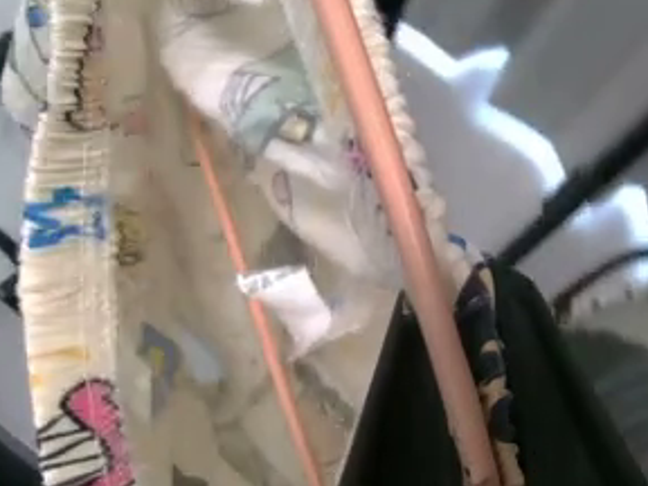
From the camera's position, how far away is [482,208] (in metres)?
1.241

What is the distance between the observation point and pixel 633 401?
91.4 cm

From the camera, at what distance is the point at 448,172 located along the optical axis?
1.254 metres

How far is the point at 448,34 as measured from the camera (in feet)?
4.289

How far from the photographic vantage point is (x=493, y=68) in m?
1.323

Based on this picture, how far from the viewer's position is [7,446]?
0.701 m

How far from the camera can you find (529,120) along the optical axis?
4.288 feet

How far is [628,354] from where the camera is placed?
34.34 inches

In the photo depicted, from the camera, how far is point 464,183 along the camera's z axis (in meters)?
1.255
